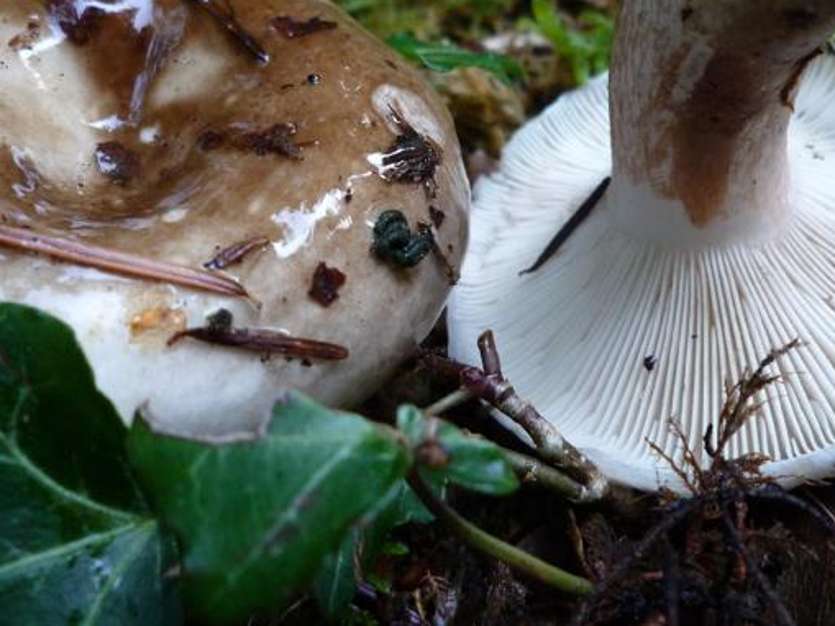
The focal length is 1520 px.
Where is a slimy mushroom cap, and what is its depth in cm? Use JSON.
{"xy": [181, 177], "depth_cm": 21.6}
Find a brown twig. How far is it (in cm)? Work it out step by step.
Position in the image: (258, 340)
Edges: (174, 333), (346, 354)
Apparent span = √((346 − 174)² + (354 − 333)²) = 173 px
Physical span ≈ 2.2 cm
Depth = focal length × physical span ÷ apparent span = 1520 × 2.2 ÷ 173 = 19.3 cm
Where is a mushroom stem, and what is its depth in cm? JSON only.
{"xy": [737, 36], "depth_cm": 19.8}
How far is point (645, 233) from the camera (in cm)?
23.4
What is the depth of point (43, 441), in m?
0.186
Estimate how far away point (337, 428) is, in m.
0.172
